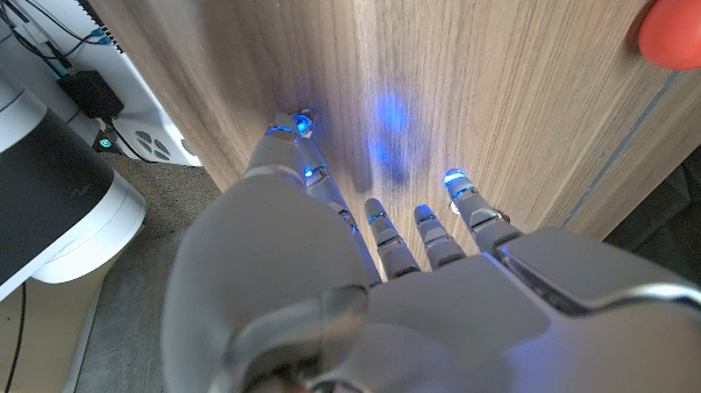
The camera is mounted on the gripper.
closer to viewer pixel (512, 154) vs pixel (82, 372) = Pixel (512, 154).
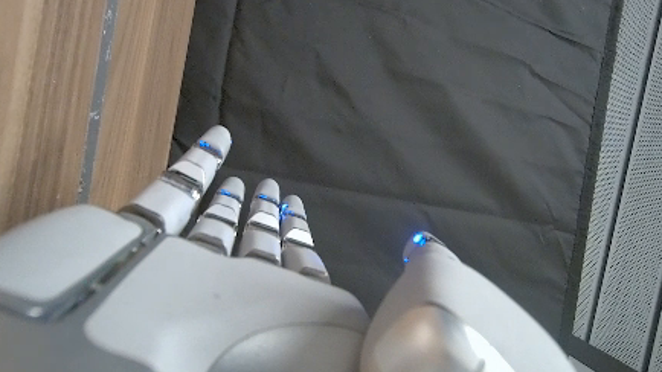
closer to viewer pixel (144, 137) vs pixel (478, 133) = Pixel (144, 137).
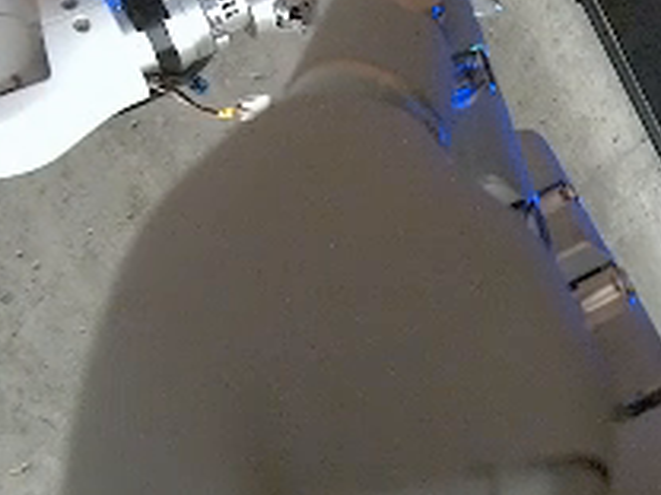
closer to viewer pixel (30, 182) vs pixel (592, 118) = Pixel (30, 182).
